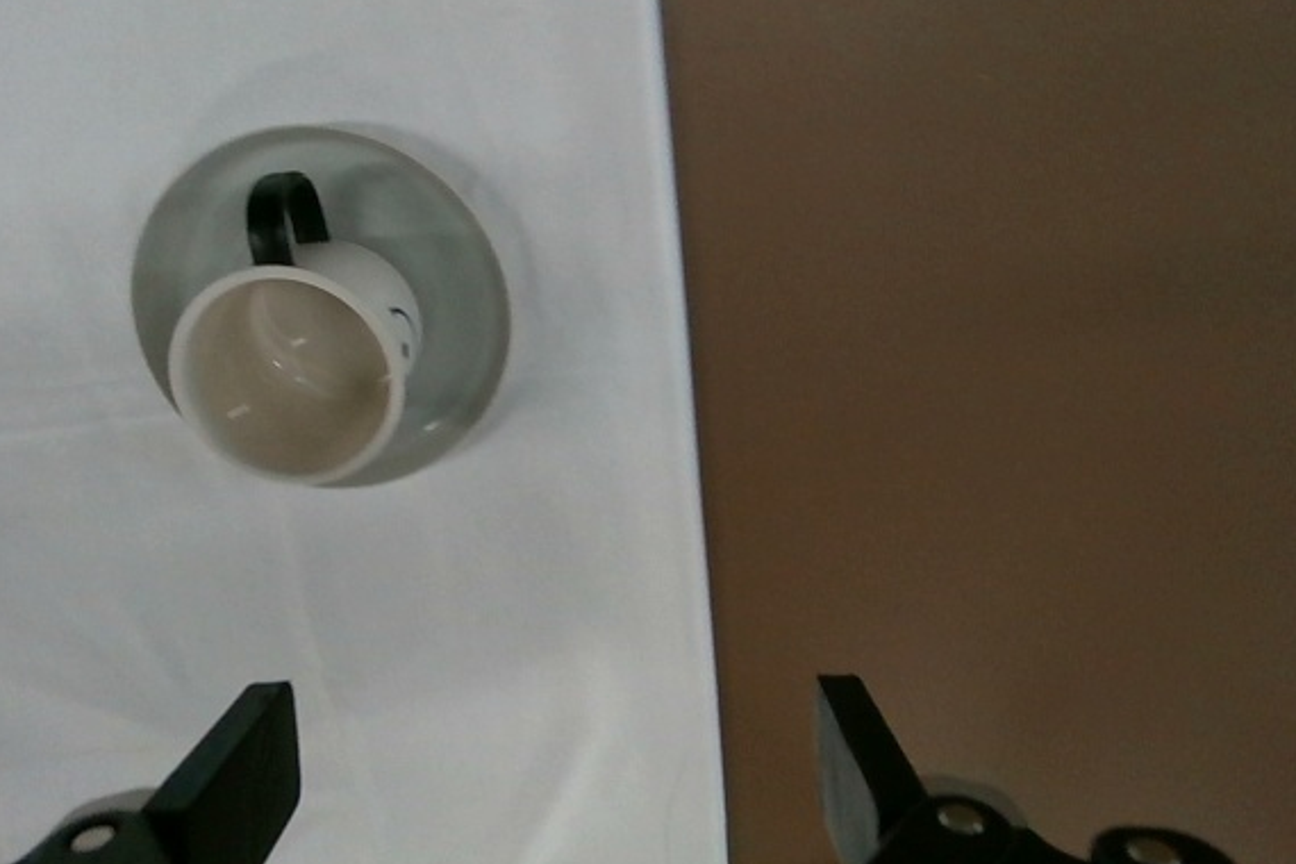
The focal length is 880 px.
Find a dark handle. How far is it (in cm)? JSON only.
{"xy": [283, 198], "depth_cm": 35.6}
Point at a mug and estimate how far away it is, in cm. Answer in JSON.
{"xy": [294, 353], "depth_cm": 45.2}
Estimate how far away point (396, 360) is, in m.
0.361
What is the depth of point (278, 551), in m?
0.493
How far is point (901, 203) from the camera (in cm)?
43.7
